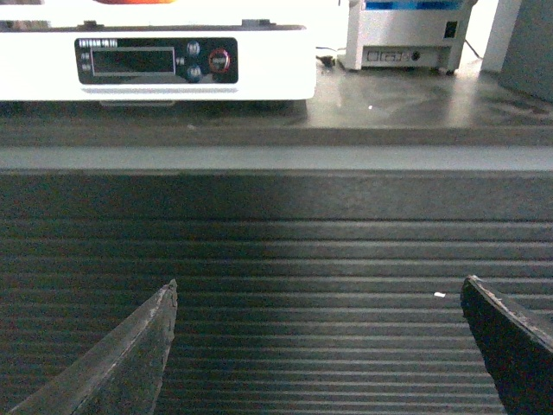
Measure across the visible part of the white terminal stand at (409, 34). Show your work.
Physical size ≈ 17.1 cm
Edge pixels: (348, 32), (465, 37)
Size in the image = √((465 − 348)² + (37 − 32)²) = 117 px
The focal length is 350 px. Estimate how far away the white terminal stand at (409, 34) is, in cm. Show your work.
Distance from the camera = focal length × physical size / size in the image = 350 × 17.1 / 117 = 51.2 cm
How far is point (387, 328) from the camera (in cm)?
38.7
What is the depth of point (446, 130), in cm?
28.6
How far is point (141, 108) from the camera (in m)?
0.336
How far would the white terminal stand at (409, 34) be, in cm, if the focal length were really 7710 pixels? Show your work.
Distance from the camera = focal length × physical size / size in the image = 7710 × 17.1 / 117 = 1126.8 cm
